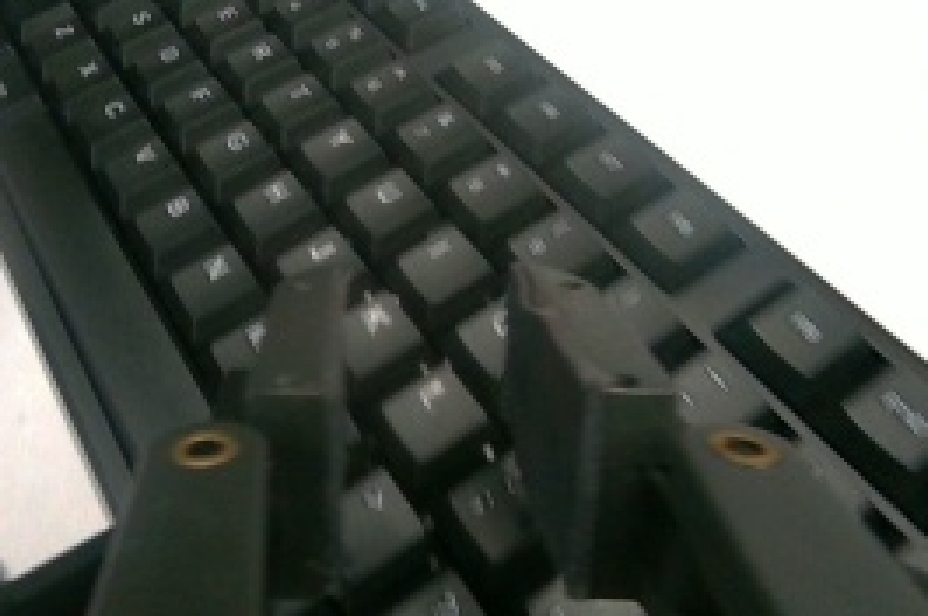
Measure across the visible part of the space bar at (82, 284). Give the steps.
Physical span ≈ 1.5 cm
Opposite edges: (56, 298), (125, 263)
Apparent span = √((125 − 56)² + (298 − 263)²) = 77 px
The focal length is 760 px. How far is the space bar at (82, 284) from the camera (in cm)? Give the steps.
Depth = focal length × physical span ÷ apparent span = 760 × 1.5 ÷ 77 = 14.8 cm
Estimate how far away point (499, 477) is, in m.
0.120
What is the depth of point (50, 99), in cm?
19.1
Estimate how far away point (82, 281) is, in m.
0.154
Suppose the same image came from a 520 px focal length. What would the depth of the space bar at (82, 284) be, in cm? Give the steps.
Depth = focal length × physical span ÷ apparent span = 520 × 1.5 ÷ 77 = 10.1 cm
